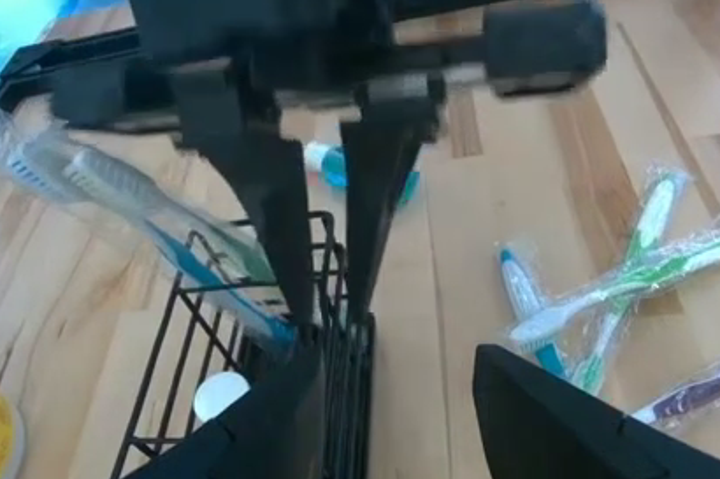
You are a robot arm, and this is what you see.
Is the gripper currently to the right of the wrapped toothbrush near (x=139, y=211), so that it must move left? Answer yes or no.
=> Yes.
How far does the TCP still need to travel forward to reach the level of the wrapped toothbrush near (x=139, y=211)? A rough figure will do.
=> Roughly 11 cm.
